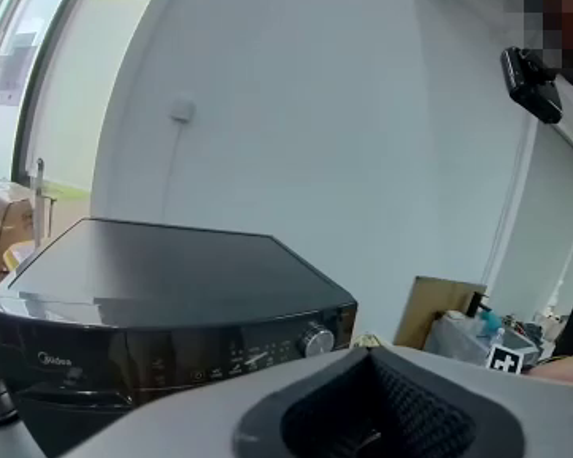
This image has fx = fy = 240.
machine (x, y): (157,303)
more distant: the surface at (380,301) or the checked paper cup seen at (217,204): No checked paper cup visible
